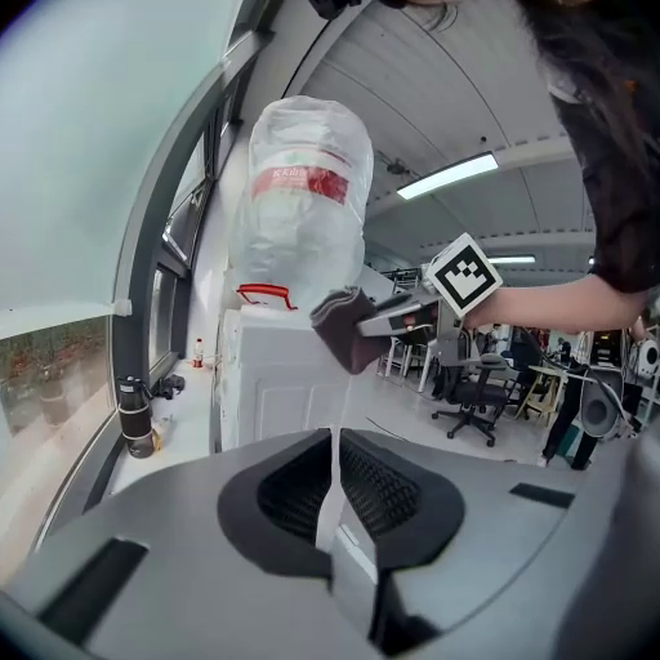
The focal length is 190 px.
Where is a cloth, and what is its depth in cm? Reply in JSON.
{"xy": [342, 329], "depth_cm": 26.9}
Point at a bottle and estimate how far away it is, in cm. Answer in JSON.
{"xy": [304, 194], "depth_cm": 28.5}
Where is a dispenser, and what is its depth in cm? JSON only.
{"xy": [272, 374], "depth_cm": 26.9}
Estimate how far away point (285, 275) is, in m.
0.32
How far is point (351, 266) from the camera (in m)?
0.38
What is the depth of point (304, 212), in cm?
29.0
